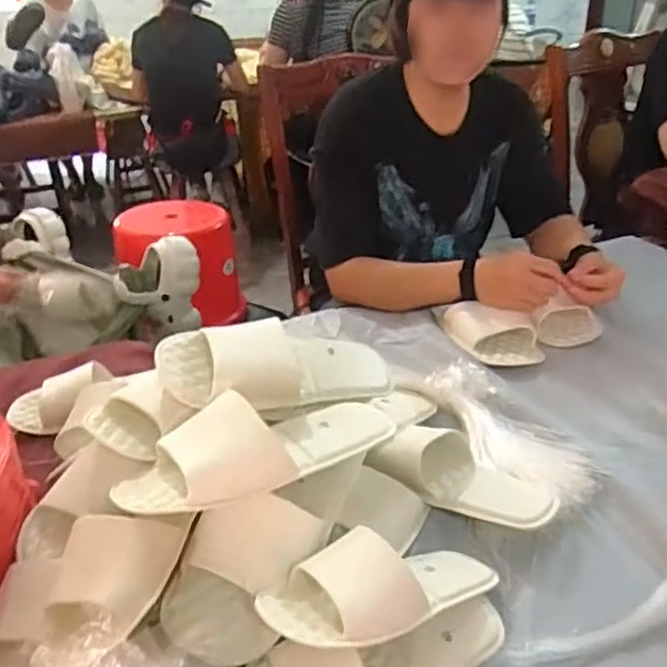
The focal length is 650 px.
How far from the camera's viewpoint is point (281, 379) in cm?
64.4

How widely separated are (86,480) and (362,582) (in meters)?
0.289

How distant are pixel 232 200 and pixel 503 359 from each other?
1.727m

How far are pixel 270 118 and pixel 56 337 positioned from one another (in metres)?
0.656

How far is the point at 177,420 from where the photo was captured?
616mm

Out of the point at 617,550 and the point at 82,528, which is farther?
the point at 617,550

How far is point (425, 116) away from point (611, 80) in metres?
0.762

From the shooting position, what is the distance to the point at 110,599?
0.503 metres

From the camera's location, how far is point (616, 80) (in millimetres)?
1578

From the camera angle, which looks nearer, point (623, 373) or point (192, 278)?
point (623, 373)

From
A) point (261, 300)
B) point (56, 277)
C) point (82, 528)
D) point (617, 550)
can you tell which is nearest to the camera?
point (82, 528)

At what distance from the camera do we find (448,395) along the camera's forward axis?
0.800 m

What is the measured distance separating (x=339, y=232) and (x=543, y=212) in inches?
15.38

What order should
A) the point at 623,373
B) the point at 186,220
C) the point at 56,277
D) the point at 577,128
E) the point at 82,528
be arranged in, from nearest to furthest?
1. the point at 82,528
2. the point at 623,373
3. the point at 56,277
4. the point at 186,220
5. the point at 577,128

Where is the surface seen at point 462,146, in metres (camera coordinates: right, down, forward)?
(0.220, -0.320, 1.118)

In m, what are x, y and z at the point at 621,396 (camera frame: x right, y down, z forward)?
(0.356, 0.078, 0.808)

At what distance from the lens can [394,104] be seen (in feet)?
3.479

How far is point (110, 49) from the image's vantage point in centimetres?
249.3

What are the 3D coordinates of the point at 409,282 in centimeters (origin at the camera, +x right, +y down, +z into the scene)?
(11.7, -7.8, 101.3)

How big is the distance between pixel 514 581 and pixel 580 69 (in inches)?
52.43

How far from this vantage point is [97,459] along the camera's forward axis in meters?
0.632

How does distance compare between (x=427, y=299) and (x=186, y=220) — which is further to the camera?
(x=186, y=220)

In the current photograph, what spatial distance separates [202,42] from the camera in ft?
6.845
